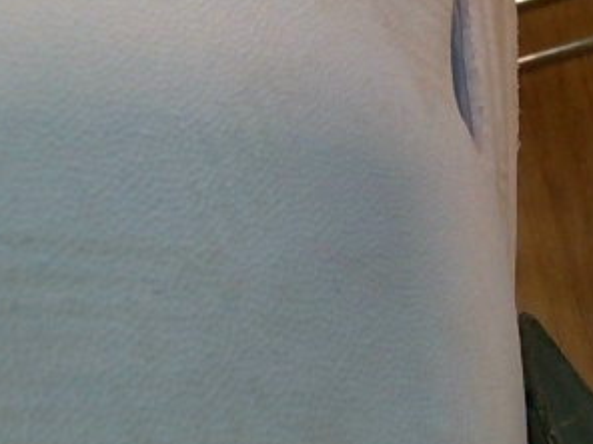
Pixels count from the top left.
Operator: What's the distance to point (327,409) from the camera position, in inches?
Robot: I'd say 2.5 in.
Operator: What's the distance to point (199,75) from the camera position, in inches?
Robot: I'd say 2.5 in.
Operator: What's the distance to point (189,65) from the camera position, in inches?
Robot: I'd say 2.5 in.
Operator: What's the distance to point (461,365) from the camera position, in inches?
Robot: I'd say 2.8 in.
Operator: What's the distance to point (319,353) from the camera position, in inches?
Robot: I'd say 2.5 in.
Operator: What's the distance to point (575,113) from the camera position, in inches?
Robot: I'd say 22.7 in.
